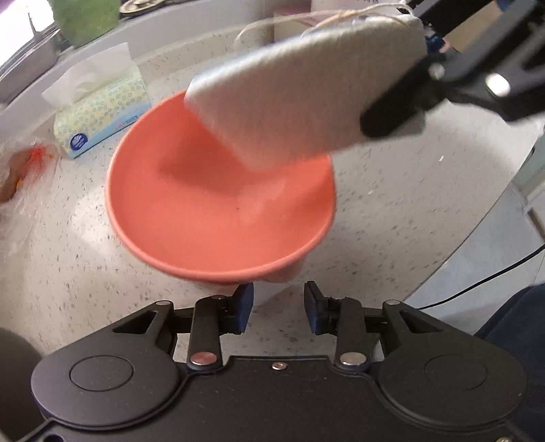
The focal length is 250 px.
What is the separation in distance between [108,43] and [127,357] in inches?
15.58

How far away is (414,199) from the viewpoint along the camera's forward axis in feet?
0.69

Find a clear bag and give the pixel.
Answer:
[24, 170]

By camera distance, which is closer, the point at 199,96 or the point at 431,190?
the point at 199,96

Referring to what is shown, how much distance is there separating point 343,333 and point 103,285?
7.35 inches

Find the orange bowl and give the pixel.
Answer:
(218, 211)

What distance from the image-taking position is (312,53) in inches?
3.29

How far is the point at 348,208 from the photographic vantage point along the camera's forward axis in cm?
20.3

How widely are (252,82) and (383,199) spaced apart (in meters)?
0.16

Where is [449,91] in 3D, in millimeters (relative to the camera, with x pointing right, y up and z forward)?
(68, 53, 74)

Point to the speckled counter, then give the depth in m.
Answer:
(392, 211), 0.203 m

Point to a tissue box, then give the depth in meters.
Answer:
(99, 116), 0.228 meters

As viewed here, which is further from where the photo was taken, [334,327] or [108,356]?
[334,327]

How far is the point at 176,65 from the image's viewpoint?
317mm

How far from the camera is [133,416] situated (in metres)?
0.04

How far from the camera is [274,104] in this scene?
0.10 m

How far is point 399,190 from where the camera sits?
214mm

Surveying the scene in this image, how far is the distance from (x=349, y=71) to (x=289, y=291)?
0.14 metres

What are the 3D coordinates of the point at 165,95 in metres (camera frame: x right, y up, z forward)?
(-0.149, 0.167, 0.277)

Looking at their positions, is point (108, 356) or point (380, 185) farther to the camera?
point (380, 185)

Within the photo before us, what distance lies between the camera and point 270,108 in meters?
0.10
